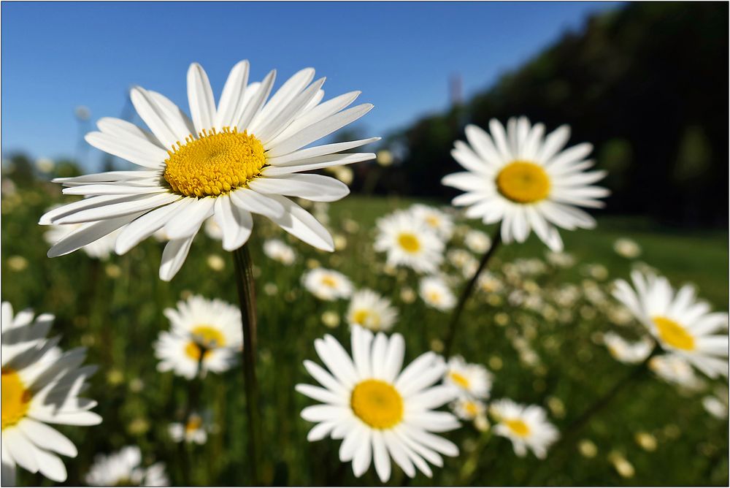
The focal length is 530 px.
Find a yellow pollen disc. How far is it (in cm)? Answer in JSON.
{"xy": [214, 163], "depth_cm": 8.0}
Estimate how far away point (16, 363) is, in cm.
9.2
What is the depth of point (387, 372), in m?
0.117
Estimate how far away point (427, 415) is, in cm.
11.0
